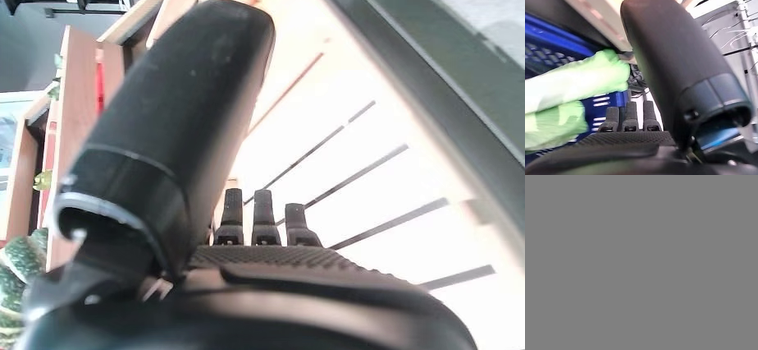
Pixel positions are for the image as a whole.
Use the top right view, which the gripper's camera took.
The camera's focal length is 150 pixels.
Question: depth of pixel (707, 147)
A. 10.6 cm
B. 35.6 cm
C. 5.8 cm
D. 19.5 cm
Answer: C. 5.8 cm

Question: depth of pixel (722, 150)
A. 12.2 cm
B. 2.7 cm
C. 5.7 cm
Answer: C. 5.7 cm

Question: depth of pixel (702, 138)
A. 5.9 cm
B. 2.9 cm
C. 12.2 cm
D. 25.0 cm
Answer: A. 5.9 cm

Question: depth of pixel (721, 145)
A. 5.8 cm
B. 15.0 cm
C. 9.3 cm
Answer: A. 5.8 cm

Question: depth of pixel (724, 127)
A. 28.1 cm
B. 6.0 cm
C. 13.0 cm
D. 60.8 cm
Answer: B. 6.0 cm

